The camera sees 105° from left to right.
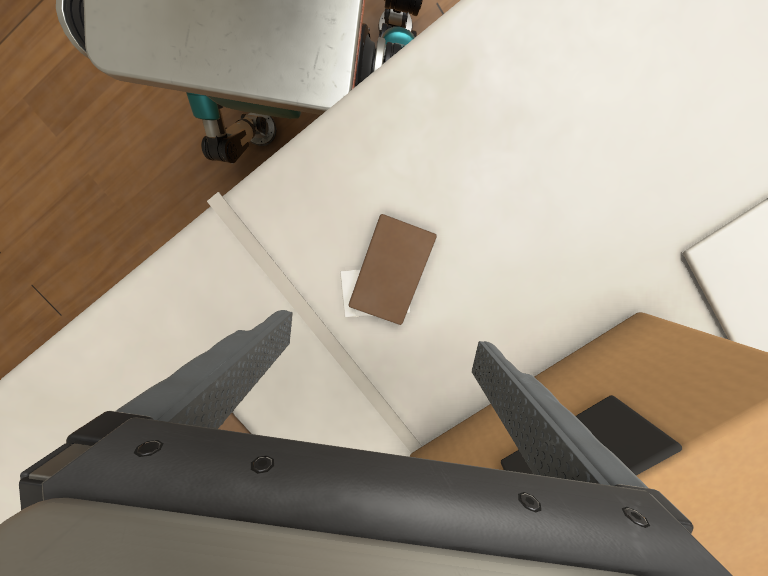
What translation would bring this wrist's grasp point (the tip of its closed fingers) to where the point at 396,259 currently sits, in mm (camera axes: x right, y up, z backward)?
(13, 66, -86)

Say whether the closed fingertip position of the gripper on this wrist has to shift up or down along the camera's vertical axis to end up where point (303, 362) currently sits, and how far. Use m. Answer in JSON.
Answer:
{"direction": "down", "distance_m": 0.045}

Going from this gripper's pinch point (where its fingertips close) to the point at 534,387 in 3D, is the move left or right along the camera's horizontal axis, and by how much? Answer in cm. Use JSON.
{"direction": "right", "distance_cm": 7.4}

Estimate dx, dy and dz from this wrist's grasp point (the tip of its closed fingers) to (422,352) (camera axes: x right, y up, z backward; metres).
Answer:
(0.042, -0.033, -0.117)

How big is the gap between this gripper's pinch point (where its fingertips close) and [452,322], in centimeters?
13.3

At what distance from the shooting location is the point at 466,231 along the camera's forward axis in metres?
0.296

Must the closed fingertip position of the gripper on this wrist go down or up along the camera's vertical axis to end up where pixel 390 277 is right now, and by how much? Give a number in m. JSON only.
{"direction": "up", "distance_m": 0.048}

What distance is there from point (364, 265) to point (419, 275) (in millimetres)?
56

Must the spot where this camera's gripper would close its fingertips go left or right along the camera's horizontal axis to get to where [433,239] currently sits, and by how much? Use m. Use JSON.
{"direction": "right", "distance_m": 0.049}

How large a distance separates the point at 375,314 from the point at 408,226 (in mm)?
94

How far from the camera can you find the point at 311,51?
38.7 centimetres

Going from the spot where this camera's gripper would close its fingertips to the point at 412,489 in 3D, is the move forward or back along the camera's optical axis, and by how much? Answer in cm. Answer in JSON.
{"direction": "back", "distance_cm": 14.2}

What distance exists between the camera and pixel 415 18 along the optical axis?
0.882 meters

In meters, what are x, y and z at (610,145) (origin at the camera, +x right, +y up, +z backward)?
(0.216, 0.136, -0.280)

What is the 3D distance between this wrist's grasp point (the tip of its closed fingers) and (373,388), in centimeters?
14.5

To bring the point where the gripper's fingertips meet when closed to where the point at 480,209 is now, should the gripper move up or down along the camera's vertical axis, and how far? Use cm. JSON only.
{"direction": "up", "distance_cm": 11.6}

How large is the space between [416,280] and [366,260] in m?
0.054

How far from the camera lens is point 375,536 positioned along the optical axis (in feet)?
0.175

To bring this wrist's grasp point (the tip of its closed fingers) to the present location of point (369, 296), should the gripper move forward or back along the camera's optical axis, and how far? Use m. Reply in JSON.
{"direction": "forward", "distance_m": 0.094}

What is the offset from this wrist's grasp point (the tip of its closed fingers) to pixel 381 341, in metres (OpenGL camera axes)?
(-0.003, -0.020, -0.115)
